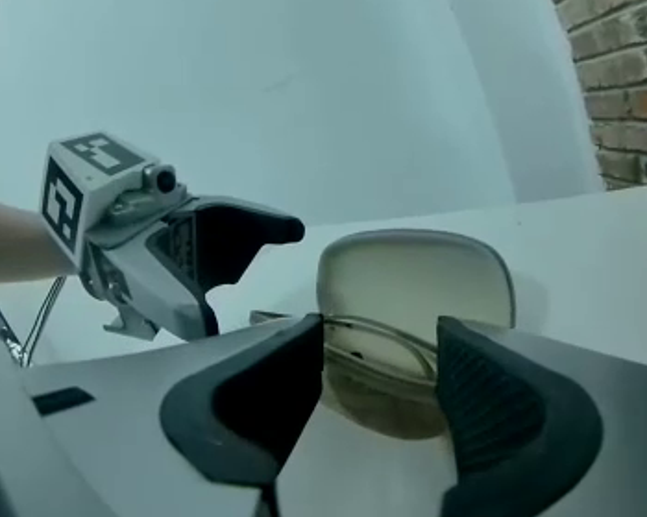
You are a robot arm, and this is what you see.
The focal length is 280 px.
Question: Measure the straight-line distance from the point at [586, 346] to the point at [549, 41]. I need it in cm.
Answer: About 53.3cm.

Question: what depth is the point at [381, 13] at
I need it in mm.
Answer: Maybe 425mm.

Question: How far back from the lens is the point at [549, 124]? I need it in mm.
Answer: That's 371mm.

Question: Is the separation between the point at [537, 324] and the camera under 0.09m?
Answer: No.

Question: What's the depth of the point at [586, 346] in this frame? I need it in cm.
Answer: 11.7cm from the camera.

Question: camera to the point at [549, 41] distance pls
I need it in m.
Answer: Close to 0.293m.

